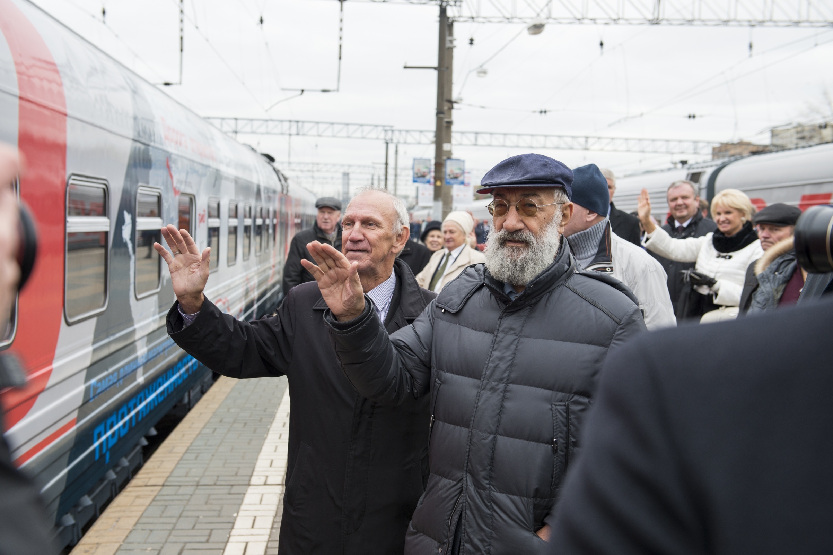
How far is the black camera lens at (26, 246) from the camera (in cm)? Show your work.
Endpoints: (24, 203), (21, 290)
Physical size: about 8.7 cm
Size in the image = sqrt((24 - 21)^2 + (290 - 203)^2) = 87 px
Focal length: about 660 px
Depth = focal length * physical size / size in the image = 660 * 8.7 / 87 = 66.0 cm
